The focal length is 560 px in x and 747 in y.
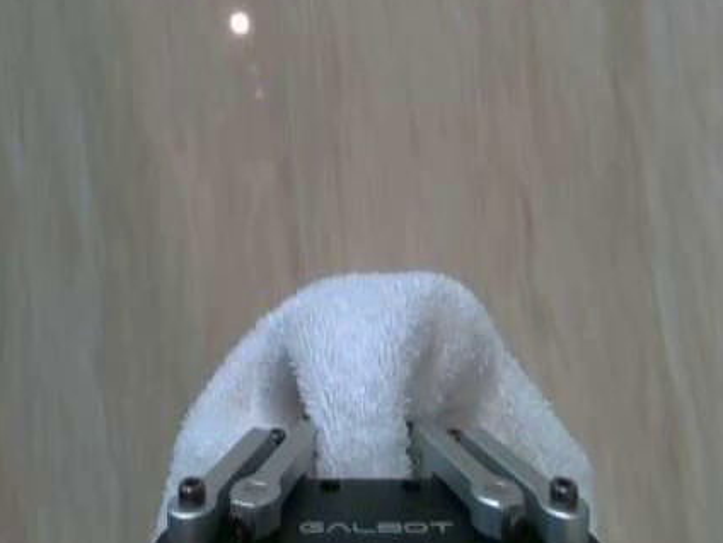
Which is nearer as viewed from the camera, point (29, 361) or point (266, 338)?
point (266, 338)

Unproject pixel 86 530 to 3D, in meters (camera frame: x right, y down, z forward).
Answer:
(-0.132, 0.093, 0.261)

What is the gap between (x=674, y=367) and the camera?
30.2 centimetres

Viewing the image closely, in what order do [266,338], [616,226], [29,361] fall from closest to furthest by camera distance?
[266,338], [29,361], [616,226]

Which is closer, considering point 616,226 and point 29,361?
point 29,361

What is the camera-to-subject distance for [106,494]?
0.861 feet

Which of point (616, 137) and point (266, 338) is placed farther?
point (616, 137)

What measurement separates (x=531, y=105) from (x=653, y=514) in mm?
174

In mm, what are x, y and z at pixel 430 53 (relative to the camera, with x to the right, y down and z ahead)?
(35, -84, 281)

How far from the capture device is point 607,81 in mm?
295

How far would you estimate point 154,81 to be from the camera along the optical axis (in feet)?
0.86

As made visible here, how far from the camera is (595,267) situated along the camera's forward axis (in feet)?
0.97

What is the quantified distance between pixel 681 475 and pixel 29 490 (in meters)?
0.33

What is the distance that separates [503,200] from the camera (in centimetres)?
28.9

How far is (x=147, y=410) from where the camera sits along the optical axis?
265 mm

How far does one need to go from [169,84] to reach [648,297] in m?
0.26

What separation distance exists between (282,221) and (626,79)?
19.0cm

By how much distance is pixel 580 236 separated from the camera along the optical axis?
29.4 cm

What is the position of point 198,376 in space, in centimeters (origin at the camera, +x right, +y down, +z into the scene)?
(-8.1, 3.8, 27.0)

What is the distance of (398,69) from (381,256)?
72 millimetres

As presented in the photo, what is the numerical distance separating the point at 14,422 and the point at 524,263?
25.8cm

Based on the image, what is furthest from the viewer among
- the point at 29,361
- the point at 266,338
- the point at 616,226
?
the point at 616,226

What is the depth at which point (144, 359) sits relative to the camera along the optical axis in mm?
264
